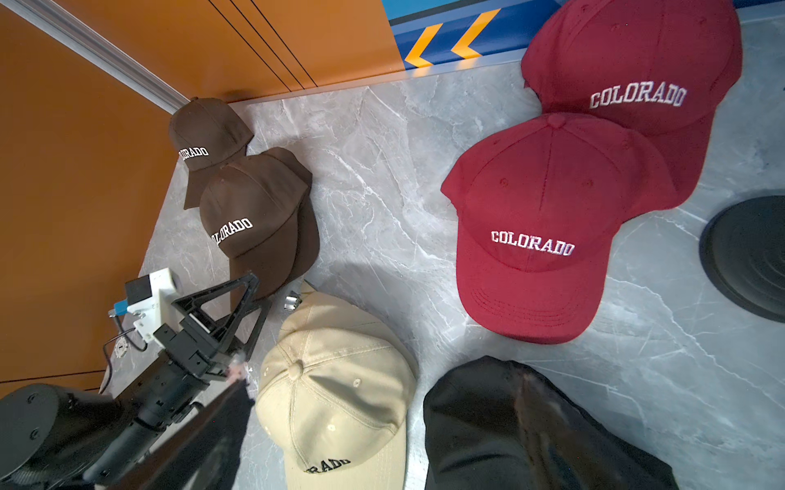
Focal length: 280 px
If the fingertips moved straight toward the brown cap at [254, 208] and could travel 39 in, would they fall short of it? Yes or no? No
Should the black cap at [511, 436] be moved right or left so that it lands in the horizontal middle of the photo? Left
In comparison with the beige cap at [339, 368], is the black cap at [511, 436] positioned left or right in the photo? Right
